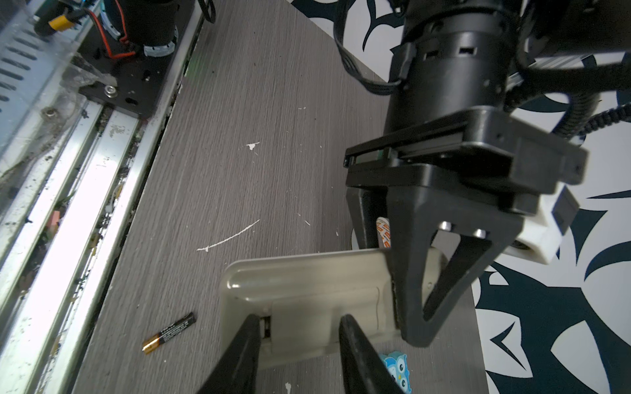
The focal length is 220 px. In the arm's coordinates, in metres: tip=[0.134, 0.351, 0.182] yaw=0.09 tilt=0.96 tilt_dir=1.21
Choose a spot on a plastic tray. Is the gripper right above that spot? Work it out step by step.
Plastic tray: pixel (307, 283)
Spot straight below the gripper: (291, 324)
Error right in the image ≈ 0.005 m
Error up in the image ≈ 0.016 m
Image right, in the arm's axes = (cos(yaw), sin(yaw)) = (cos(0.09), sin(0.09)) = (0.996, 0.090)
Image up, in the arm's axes = (-sin(yaw), cos(yaw)) = (-0.090, 0.996)
Move = error right × image right + error up × image up = 0.005 × (0.996, 0.090) + 0.016 × (-0.090, 0.996) = (0.004, 0.016) m
Goal = tip + move = (0.134, 0.351) + (0.004, 0.016) = (0.138, 0.367) m
Distance to move = √(0.004² + 0.016²) = 0.016 m
Lined up (within 0.02 m)? 0.016 < 0.02, so yes
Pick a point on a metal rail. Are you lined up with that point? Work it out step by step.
Metal rail: pixel (85, 190)
Spot straight below the gripper: (291, 324)
Error right in the image ≈ -0.120 m
Error up in the image ≈ 0.093 m
Image right, in the arm's axes = (cos(yaw), sin(yaw)) = (cos(0.09), sin(0.09)) = (0.996, 0.090)
Image up, in the arm's axes = (-sin(yaw), cos(yaw)) = (-0.090, 0.996)
Move = error right × image right + error up × image up = -0.120 × (0.996, 0.090) + 0.093 × (-0.090, 0.996) = (-0.128, 0.082) m
Goal = tip + move = (0.134, 0.351) + (-0.128, 0.082) = (0.006, 0.433) m
Distance to move = √((-0.128)² + 0.082²) = 0.152 m
Lined up (within 0.02 m)? 0.152 ≥ 0.02, so no
